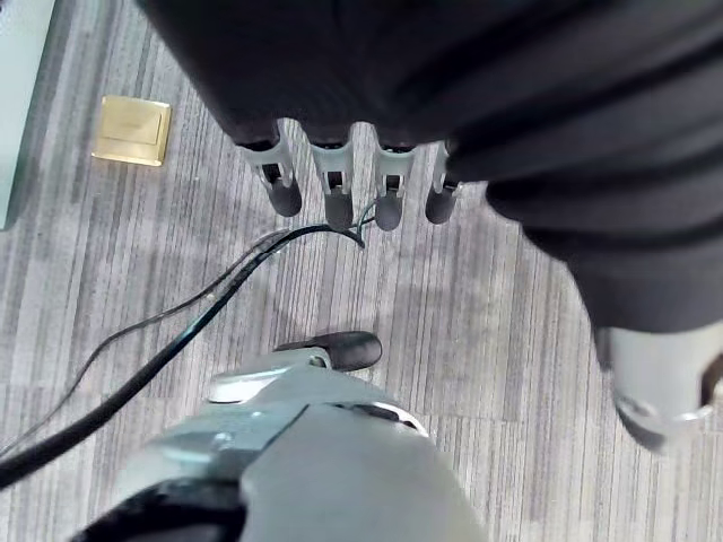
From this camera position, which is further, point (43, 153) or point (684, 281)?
point (43, 153)

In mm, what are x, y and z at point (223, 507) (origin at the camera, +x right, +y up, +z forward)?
(-45, -66, 108)

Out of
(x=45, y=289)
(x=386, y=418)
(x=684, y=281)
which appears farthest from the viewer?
(x=45, y=289)

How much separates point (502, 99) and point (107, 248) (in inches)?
27.02

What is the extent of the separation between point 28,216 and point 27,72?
9.13 inches

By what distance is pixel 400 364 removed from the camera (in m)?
0.621

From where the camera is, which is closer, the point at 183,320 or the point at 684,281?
the point at 684,281

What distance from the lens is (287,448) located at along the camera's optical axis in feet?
0.457

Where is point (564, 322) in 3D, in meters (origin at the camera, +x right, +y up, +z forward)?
(0.352, -0.055, 0.647)

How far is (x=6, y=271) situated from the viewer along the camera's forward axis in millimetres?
563

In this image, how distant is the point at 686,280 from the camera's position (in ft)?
0.303

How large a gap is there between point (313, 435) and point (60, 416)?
2.101 ft

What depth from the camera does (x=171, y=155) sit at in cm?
59.2

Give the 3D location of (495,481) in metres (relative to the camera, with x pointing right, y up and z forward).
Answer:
(0.222, -0.338, 0.634)

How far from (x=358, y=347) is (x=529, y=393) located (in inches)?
12.81

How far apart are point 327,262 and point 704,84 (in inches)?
22.17

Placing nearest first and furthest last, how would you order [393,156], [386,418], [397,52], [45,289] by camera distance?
[397,52]
[393,156]
[386,418]
[45,289]

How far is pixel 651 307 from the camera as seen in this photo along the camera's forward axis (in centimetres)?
10.4

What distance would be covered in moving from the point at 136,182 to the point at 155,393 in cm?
34.9

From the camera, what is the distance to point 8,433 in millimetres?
556

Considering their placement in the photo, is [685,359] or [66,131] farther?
[66,131]

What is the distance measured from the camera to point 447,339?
630 mm

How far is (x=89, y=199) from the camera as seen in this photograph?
57.9 centimetres
